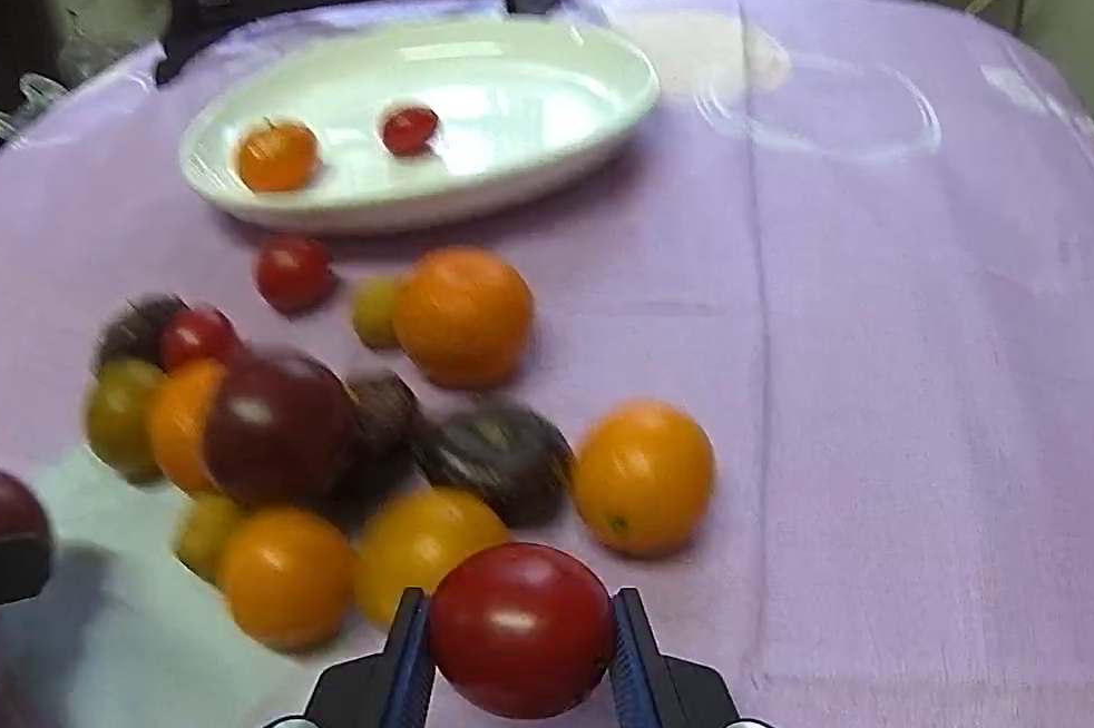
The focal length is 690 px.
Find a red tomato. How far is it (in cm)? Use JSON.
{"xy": [521, 619], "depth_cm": 10.5}
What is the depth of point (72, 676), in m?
0.167
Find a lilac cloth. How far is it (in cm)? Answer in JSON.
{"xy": [1011, 529], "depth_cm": 16.6}
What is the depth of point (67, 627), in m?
0.179
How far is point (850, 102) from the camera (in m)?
0.338
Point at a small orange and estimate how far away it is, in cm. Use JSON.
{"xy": [466, 302], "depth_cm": 21.0}
